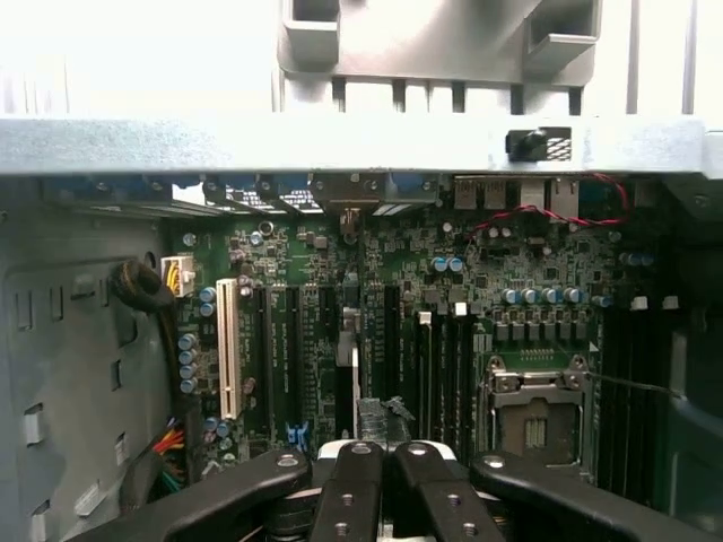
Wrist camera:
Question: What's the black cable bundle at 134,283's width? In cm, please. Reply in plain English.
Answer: A gripper closing on the black cable bundle at 134,283 needs an opening of about 3 centimetres.

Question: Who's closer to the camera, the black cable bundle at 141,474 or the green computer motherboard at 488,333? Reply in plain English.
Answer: Of the black cable bundle at 141,474 and the green computer motherboard at 488,333, nearest the camera position is the black cable bundle.

